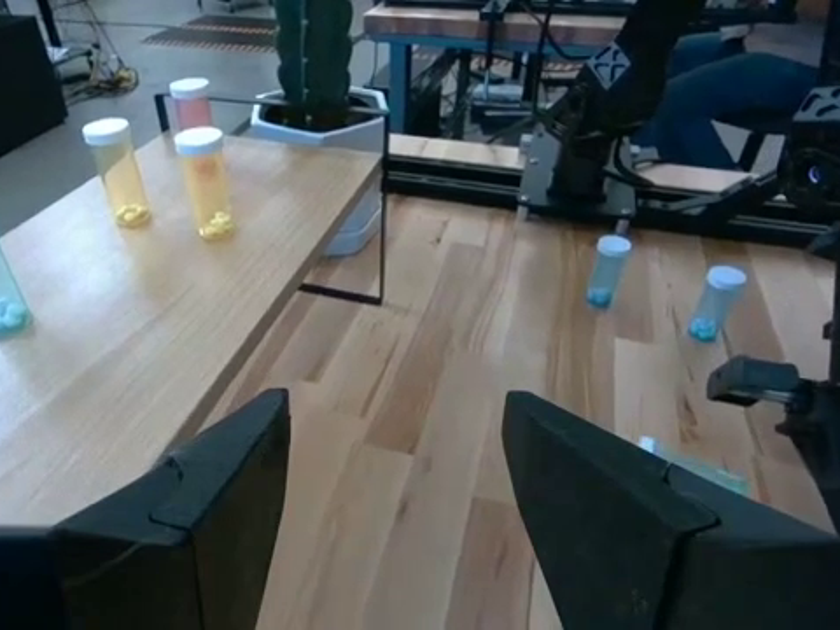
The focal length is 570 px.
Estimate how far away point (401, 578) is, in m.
0.33
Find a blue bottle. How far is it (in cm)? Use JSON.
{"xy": [615, 245], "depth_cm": 49.0}
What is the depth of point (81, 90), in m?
3.56
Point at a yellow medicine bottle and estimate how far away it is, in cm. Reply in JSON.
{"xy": [198, 142], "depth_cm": 31.0}
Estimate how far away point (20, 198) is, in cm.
252.6
